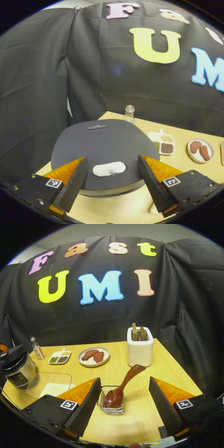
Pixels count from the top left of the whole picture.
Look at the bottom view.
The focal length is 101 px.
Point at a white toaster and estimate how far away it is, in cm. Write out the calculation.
Position in the image: (140, 350)
Edge pixels: (127, 344), (153, 344)
Size in pixels = 153 - 127 = 26 px
Actual size ≈ 11.8 cm
Distance from the camera = focal length · actual size / size in pixels = 101 · 11.8 / 26 = 45.8 cm
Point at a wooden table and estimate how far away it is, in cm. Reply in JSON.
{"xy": [167, 369], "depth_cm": 44.6}
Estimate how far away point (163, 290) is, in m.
0.80
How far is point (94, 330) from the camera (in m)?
0.84
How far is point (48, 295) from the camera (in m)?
0.60
